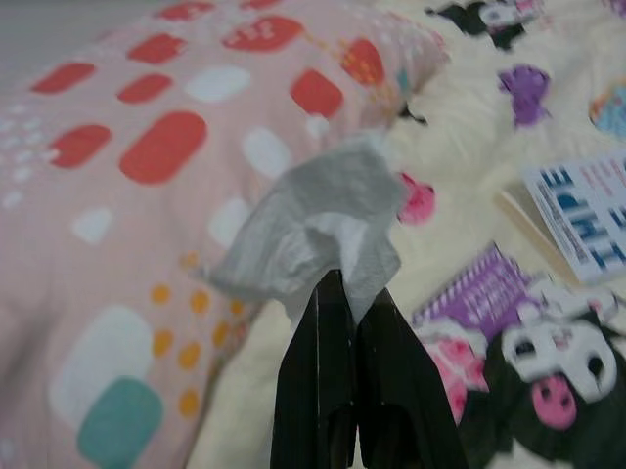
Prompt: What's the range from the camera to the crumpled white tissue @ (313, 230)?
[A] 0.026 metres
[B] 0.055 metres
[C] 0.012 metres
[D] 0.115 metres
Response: [D] 0.115 metres

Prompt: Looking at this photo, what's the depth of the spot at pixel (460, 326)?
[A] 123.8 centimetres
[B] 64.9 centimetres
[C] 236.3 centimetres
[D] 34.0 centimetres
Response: [D] 34.0 centimetres

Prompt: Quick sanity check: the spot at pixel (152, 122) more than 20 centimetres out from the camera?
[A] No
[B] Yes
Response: [B] Yes

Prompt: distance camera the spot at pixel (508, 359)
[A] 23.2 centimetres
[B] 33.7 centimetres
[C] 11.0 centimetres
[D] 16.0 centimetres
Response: [B] 33.7 centimetres

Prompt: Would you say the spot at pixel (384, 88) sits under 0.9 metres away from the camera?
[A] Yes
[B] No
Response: [A] Yes

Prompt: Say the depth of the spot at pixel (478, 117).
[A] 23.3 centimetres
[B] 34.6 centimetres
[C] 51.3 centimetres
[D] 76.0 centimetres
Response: [C] 51.3 centimetres

